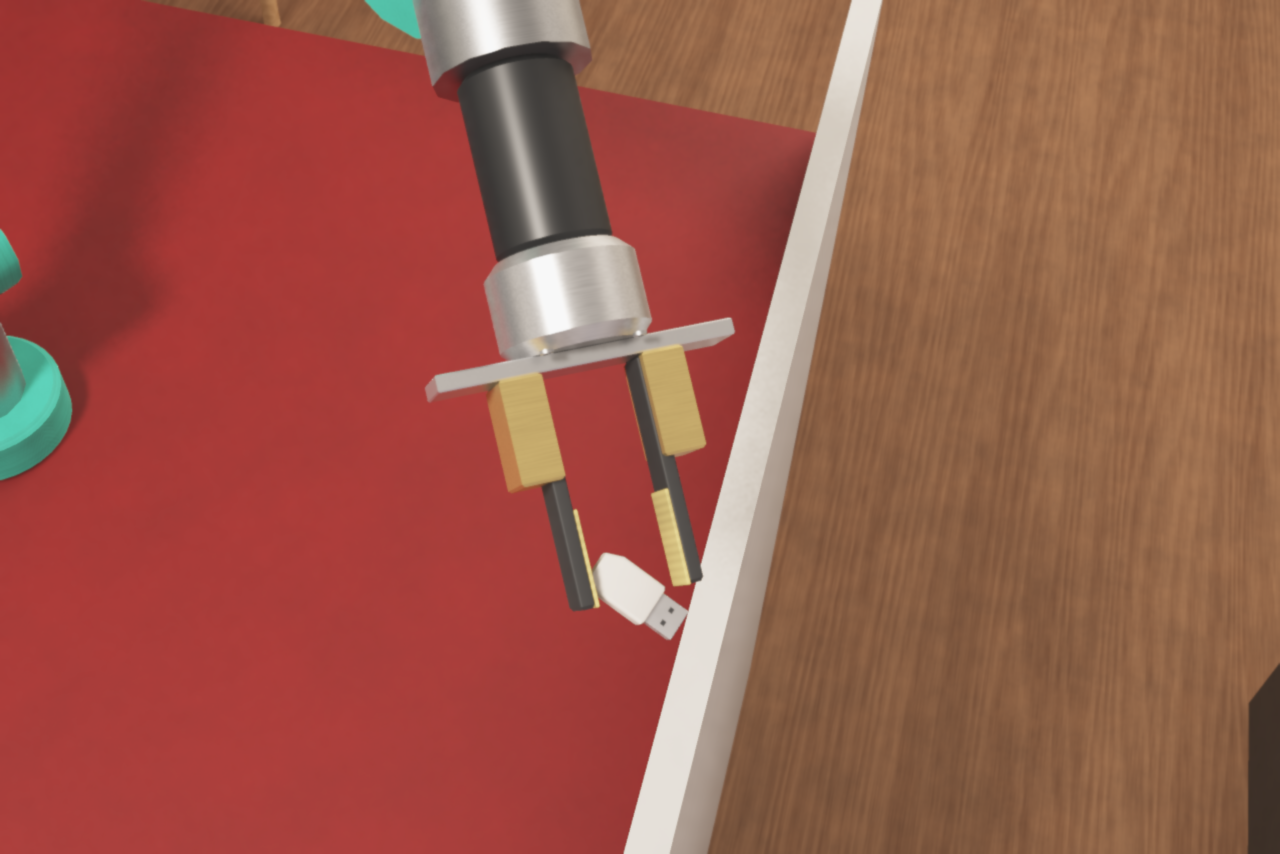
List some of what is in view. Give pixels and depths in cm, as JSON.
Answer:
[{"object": "plug", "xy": [636, 595], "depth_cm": 53.1}]

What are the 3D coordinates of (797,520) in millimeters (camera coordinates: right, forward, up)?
(213, 2063, -127)

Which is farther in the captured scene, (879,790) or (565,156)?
(879,790)

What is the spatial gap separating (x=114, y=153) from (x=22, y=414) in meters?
0.281

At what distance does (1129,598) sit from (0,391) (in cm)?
150.6

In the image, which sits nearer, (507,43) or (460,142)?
(507,43)

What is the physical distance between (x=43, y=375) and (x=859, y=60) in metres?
0.581

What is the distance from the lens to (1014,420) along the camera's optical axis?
2182mm

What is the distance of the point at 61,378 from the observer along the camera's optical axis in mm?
992

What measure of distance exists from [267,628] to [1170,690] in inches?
53.75

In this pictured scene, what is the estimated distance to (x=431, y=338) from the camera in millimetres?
1062

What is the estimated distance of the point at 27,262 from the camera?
3.580 ft

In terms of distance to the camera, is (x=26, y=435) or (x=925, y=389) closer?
(x=26, y=435)

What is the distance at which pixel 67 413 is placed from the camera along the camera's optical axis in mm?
997

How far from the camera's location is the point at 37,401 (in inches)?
38.27

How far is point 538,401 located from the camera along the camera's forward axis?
52.2 centimetres

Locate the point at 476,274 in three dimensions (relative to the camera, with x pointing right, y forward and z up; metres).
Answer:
(-0.118, 1.101, 0.110)

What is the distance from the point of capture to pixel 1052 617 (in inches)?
78.18
